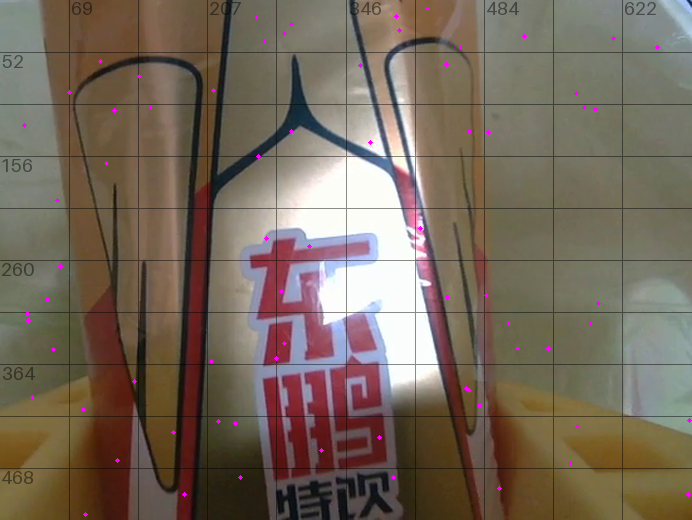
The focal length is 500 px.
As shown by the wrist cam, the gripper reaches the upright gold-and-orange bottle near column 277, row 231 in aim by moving up.
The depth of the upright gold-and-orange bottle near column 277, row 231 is 0.07 m.
